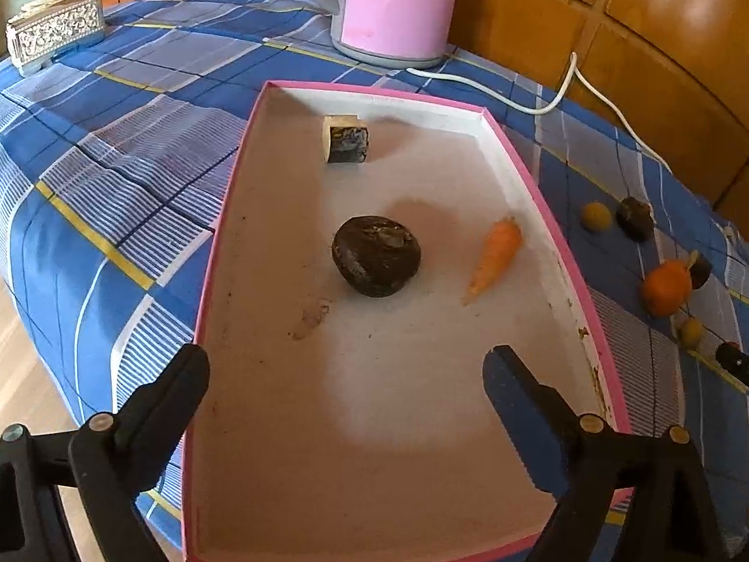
The true width of the dark round fruit at [375, 250] is 1.6 in.
Given the small orange carrot and the dark round fruit at [375, 250], the farther one from the lens is the small orange carrot.
